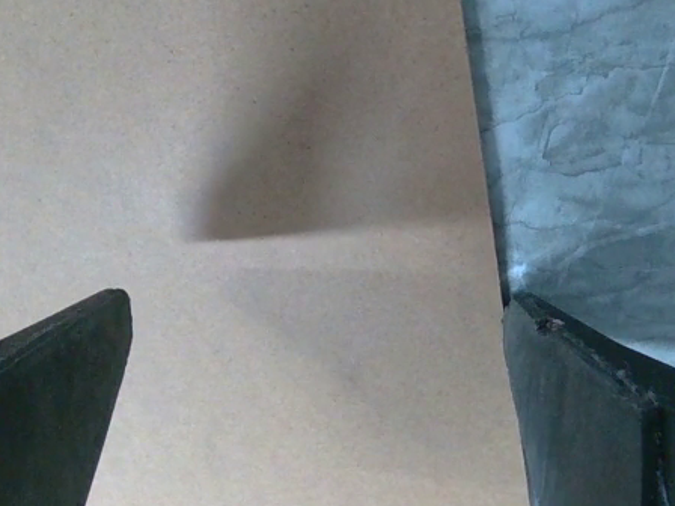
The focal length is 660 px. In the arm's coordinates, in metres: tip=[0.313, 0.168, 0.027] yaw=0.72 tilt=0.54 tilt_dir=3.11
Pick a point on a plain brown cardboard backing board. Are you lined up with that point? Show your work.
Plain brown cardboard backing board: pixel (70, 82)
Going straight down, the gripper lands at: (342, 272)
Error right in the picture ≈ -0.066 m
Error up in the picture ≈ 0.043 m
Picture right, in the arm's axes = (cos(yaw), sin(yaw)) = (cos(0.72), sin(0.72)) = (0.752, 0.659)
Picture up, in the arm's axes = (-sin(yaw), cos(yaw)) = (-0.659, 0.752)
Move = error right * picture right + error up * picture up = -0.066 * (0.752, 0.659) + 0.043 * (-0.659, 0.752) = (-0.078, -0.011) m
Target = tip + move = (0.313, 0.168) + (-0.078, -0.011) = (0.235, 0.157) m
Distance to move = sqrt((-0.078)^2 + (-0.011)^2) = 0.079 m
Lined up (within 0.02 m)? 0.079 >= 0.02, so no
